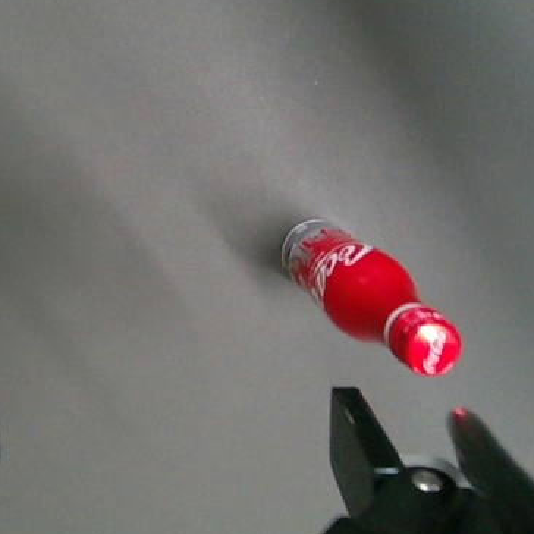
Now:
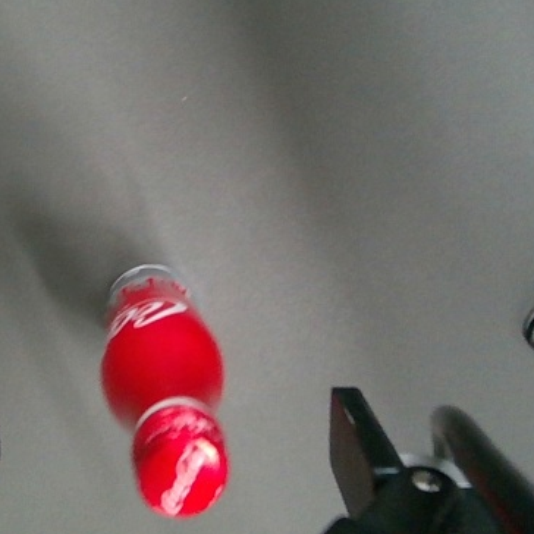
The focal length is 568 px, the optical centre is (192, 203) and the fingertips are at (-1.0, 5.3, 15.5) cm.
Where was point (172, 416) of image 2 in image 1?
[413, 314]
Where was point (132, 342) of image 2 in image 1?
[349, 276]
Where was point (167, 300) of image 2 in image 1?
[354, 243]
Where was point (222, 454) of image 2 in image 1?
[455, 332]
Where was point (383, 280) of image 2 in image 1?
[498, 198]
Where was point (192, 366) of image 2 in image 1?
[397, 283]
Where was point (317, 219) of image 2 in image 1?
[438, 159]
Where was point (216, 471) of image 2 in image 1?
[453, 342]
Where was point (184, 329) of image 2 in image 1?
[380, 260]
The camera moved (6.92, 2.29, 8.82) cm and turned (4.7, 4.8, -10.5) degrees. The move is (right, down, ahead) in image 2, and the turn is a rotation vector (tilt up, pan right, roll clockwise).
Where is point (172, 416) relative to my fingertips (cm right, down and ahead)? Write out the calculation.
Same point in image 1: (413, 314)
Lens distortion: small
Without the rotation = (413, 314) rotated by (-4.7, -4.8, 10.5) degrees = (337, 394)
Disparity in x = 337 - 172 = 165 px
Pixels from centre = 337 - 192 = 145 px
Depth = (focal length × move right - pixels from centre × move ahead) / disparity = (568 × 6.92 - 145 × 8.82) / 165 = (3930.56 - 1278.9) / 165 = 2651.66 / 165 = 16.1 cm
Right of the camera = (x - centre x) × depth / focal length = (172 - 192) × 16.1 / 568 = -0.6 cm
Down from the camera = (y - centre y) × depth / focal length = (416 - 203) × 16.1 / 568 = 6.0 cm
Offset = (right, down, depth) - fingertips = (-0.6, 6.0, 16.1) - (-1.0, 5.3, 15.5) = (0.4, 0.7, 0.6) cm
Would the fingertips close on that exact spot? maybe
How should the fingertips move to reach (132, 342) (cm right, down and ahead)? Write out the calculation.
Same point in image 1: (349, 276)
Lens distortion: small
Without the rotation = (349, 276) rotated by (-4.7, -4.8, 10.5) degrees = (281, 345)
Disparity in x = 281 - 132 = 149 px
Pixels from centre = 281 - 192 = 89 px
Depth = (focal length × move right - pixels from centre × move ahead) / disparity = (568 × 6.92 - 89 × 8.82) / 149 = (3930.56 - 784.98) / 149 = 3145.58 / 149 = 21.1 cm
Right of the camera = (x - centre x) × depth / focal length = (132 - 192) × 21.1 / 568 = -2.2 cm
Down from the camera = (y - centre y) × depth / focal length = (342 - 203) × 21.1 / 568 = 5.2 cm
Offset = (right, down, depth) - fingertips = (-2.2, 5.2, 21.1) - (-1.0, 5.3, 15.5) = (-1.2, -0.1, 5.6) cm
Would the fingertips close on that exact spot? no
